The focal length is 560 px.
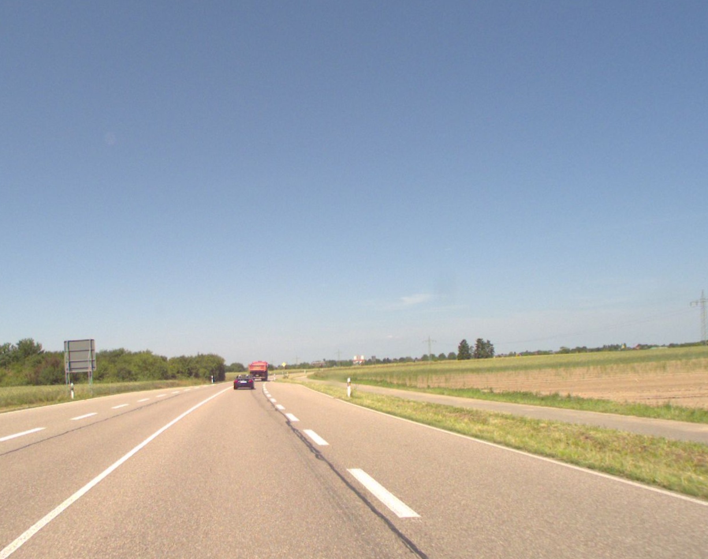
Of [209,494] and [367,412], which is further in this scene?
[367,412]

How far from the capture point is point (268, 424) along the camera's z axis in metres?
15.8

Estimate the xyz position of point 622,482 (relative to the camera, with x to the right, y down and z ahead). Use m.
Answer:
(3.49, 2.75, 8.32)

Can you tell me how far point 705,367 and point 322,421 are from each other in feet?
162

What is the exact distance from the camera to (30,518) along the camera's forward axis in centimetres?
502

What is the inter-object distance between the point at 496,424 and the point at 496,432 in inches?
123

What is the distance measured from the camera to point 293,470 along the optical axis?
8.33m

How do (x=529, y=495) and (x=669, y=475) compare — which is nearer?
(x=529, y=495)

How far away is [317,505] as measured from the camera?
241 inches

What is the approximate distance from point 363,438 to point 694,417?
371 inches

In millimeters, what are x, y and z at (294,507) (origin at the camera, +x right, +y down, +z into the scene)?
(-661, 2472, 5955)

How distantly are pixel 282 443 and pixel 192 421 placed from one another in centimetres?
630

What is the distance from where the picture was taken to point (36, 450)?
988 cm

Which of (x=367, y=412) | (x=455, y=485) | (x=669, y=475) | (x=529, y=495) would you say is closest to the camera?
(x=529, y=495)

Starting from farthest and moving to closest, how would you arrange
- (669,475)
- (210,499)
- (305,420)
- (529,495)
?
1. (305,420)
2. (669,475)
3. (529,495)
4. (210,499)

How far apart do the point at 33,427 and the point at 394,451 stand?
34.8 feet

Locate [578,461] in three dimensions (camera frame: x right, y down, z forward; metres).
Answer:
(3.51, 2.97, 9.93)

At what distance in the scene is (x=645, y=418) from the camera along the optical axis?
17620 millimetres

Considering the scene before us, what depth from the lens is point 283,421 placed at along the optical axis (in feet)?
54.8

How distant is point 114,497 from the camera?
20.0 feet

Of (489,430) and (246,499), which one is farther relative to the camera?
(489,430)

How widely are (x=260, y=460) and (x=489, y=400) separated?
19852 millimetres

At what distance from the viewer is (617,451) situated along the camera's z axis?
1187cm
